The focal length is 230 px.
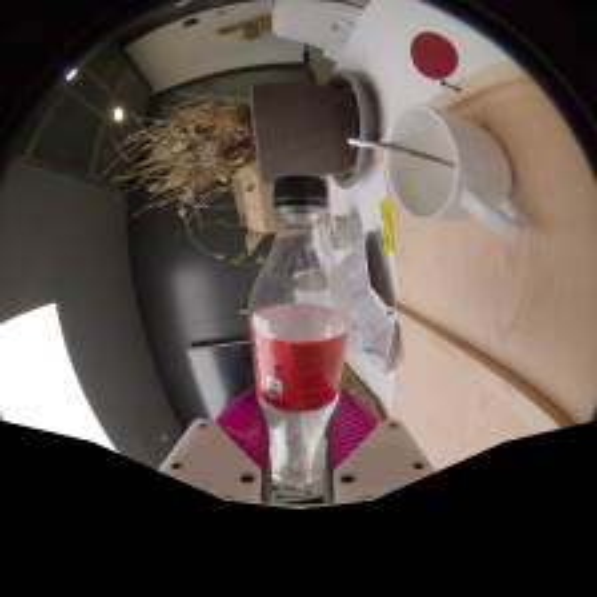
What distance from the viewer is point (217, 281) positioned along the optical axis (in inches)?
93.84

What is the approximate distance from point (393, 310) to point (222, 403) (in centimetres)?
275.7

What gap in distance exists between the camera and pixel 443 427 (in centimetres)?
24.3

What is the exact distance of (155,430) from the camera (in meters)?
2.01

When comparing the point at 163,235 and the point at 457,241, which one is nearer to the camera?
the point at 457,241

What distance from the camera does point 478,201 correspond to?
0.09 metres

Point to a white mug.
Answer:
(441, 166)

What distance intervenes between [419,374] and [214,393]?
2706 millimetres

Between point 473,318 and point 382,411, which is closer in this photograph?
point 473,318

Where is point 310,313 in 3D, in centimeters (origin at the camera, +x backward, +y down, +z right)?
(-9.5, 0.6, 0.4)

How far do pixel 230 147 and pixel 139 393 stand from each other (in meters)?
2.69

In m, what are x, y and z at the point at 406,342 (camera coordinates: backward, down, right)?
(-0.358, 0.076, 0.179)

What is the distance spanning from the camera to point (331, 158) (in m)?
0.34

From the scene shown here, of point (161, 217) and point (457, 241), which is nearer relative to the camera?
point (457, 241)

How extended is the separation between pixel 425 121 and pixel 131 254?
303.6 centimetres

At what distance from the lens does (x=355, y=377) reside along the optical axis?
2.214ft

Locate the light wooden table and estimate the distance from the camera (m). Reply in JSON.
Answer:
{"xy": [494, 307], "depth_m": 0.161}

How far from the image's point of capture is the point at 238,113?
0.31 metres

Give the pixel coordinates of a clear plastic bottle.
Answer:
[299, 321]

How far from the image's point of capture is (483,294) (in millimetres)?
175
